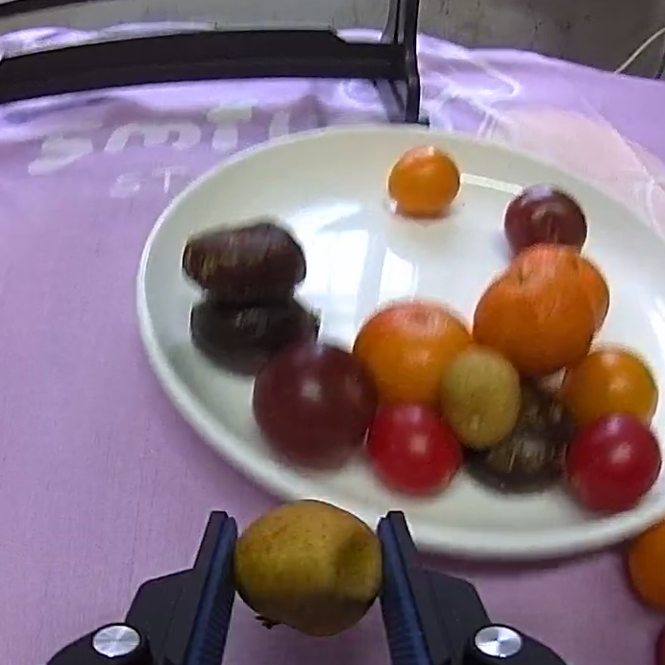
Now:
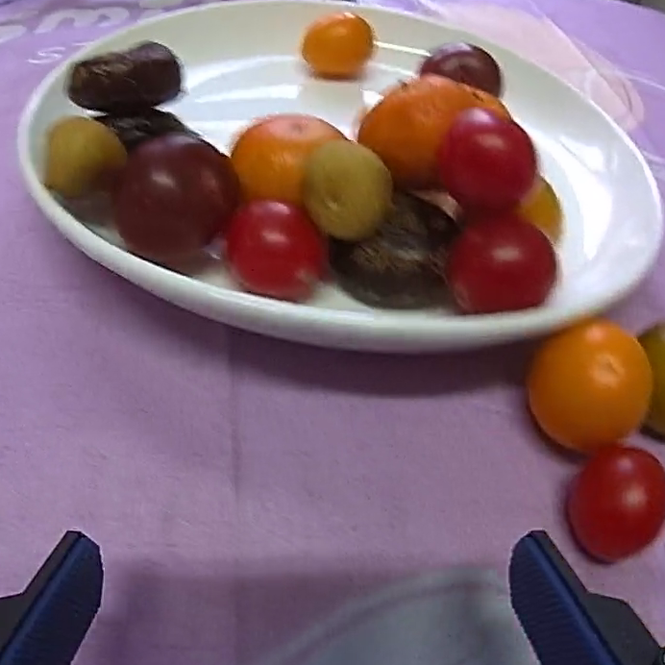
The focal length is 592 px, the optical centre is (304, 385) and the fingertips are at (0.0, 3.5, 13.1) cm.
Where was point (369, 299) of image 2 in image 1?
[495, 486]
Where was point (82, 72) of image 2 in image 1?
[208, 261]
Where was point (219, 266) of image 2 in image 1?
[359, 462]
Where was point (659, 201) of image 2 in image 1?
out of view
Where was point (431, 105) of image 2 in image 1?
[551, 301]
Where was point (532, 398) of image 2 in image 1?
[633, 566]
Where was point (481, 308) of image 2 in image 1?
[598, 507]
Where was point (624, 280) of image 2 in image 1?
out of view
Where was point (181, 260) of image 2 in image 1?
[328, 465]
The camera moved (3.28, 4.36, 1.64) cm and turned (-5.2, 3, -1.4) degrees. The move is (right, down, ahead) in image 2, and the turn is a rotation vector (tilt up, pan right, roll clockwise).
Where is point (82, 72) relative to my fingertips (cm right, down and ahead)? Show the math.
In image 1: (208, 261)
Lens distortion: too large to triangulate
Estimated depth ≈ 16.8 cm
Right of the camera ≈ -7.4 cm
Down from the camera ≈ -10.5 cm
From the fingertips = (right, down, depth) - fingertips = (-7.4, -10.5, 16.8) - (0.0, 3.5, 13.1) = (-7.4, -14.0, 3.7) cm
Between the fingers? no
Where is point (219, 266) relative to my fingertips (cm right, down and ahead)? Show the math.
In image 1: (359, 462)
Lens distortion: small
With the camera's turn undone = (359, 462) rotated by (5.2, -3, 1.4) degrees = (326, 409)
Disparity in y = 409 - 266 = 143 px
Pixels from centre = 409 - 385 = 24 px
Depth = (focal length · move down - pixels from centre · move ahead) / disparity = (592 · 4.36 - 24 · 1.64) / 143 = (2581.12 - 39.36) / 143 = 2541.76 / 143 = 17.8 cm
Right of the camera = (x - centre x) · depth / focal length = (219 - 304) · 17.8 / 592 = -2.6 cm
Down from the camera = (y - centre y) · depth / focal length = (266 - 385) · 17.8 / 592 = -3.6 cm
From the fingertips = (right, down, depth) - fingertips = (-2.6, -3.6, 17.8) - (0.0, 3.5, 13.1) = (-2.6, -7.1, 4.7) cm
Between the fingers? no
